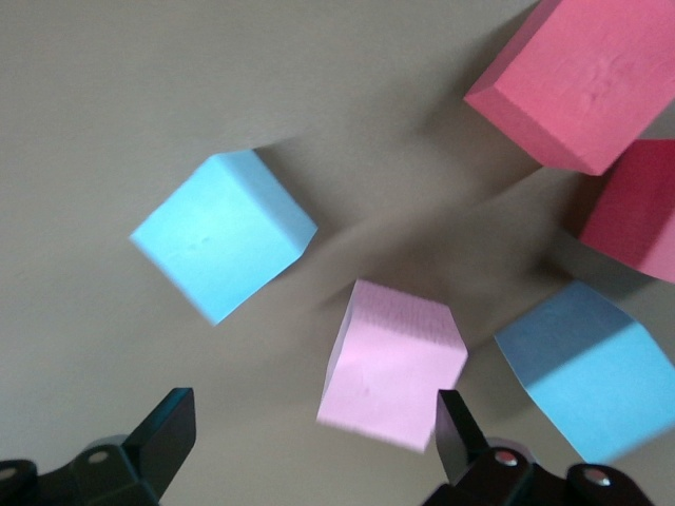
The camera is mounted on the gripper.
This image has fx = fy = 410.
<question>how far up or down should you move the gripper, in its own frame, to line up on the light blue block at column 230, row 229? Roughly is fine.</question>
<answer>Around 73 mm up, I think.</answer>
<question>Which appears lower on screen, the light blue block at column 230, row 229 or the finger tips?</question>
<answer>The finger tips are lower in the shot.</answer>
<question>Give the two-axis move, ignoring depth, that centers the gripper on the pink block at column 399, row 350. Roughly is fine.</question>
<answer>About 39 mm right and 13 mm up.</answer>
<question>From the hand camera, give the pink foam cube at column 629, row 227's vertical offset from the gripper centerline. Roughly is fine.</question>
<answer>Nudge it 74 mm up.</answer>
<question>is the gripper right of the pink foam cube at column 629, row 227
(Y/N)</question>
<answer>N</answer>
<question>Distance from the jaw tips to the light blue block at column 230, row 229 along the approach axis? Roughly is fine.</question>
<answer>33 mm along the approach axis.</answer>
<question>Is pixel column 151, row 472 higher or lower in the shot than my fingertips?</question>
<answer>Pixel column 151, row 472 is lower in the shot.</answer>
